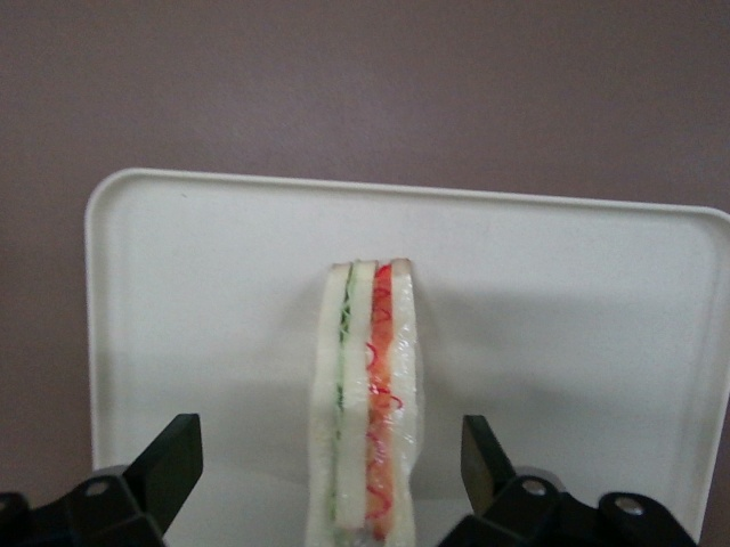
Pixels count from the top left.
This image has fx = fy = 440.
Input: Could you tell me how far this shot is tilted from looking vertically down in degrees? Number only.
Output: 8
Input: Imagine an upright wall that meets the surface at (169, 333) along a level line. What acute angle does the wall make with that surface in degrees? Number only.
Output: 90
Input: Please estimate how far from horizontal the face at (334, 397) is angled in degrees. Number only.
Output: 33
